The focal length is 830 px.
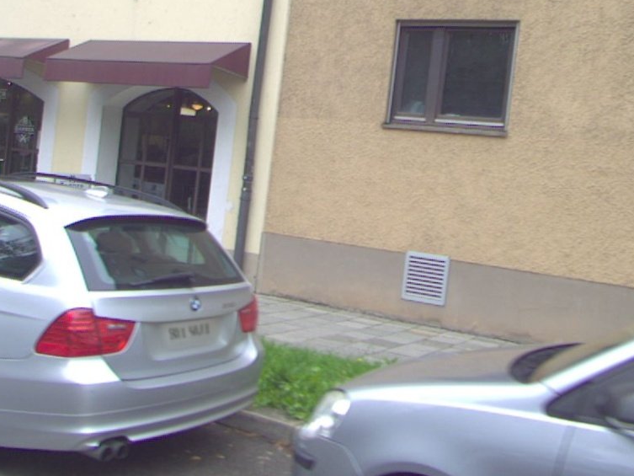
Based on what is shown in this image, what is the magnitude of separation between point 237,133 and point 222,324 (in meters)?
7.07

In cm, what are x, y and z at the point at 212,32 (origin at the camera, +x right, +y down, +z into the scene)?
(-144, -274, 1153)

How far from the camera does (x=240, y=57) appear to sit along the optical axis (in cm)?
1095

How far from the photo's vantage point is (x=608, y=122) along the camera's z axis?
29.0 feet

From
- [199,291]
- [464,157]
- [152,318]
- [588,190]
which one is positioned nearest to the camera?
[152,318]

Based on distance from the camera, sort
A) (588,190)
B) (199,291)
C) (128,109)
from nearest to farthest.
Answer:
(199,291) → (588,190) → (128,109)

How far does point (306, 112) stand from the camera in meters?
10.7

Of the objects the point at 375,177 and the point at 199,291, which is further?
the point at 375,177

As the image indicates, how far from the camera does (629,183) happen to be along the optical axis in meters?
8.74

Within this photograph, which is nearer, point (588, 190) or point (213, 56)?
point (588, 190)

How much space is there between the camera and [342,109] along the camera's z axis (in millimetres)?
10477

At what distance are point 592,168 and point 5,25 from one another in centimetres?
973

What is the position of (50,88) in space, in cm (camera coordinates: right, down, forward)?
(-414, -226, 1312)

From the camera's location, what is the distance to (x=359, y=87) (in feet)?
34.0

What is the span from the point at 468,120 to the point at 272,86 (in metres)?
2.76

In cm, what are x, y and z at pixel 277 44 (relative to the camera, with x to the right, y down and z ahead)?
(-51, -247, 1099)

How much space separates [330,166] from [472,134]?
1912mm

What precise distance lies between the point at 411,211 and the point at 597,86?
2533 mm

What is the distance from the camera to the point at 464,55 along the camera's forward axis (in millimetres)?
12411

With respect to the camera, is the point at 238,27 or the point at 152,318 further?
the point at 238,27

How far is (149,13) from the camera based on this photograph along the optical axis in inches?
479

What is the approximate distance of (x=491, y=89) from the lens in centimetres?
1219

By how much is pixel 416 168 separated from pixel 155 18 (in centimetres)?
471
